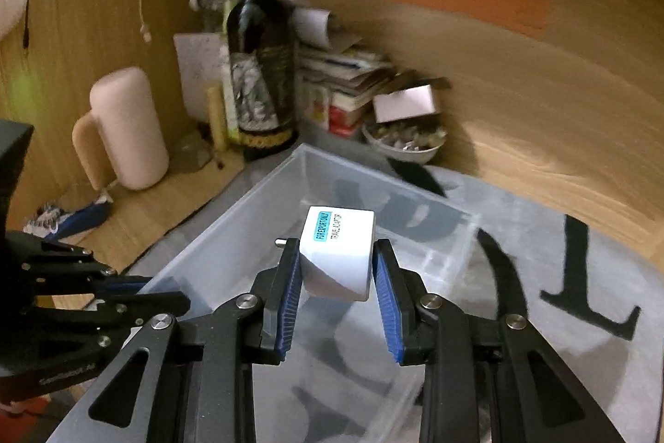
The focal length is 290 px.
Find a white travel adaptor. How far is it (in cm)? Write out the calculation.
Location: (336, 242)
Edge pixels: (299, 250), (371, 256)
Size in pixels = sqrt((371 - 299)^2 + (256 - 250)^2) = 72 px
Real size: about 2.9 cm
Distance from the camera = focal length * real size / size in pixels = 290 * 2.9 / 72 = 11.7 cm
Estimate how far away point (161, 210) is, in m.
0.299
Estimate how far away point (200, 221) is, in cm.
27.8
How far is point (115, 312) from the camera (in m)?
0.103
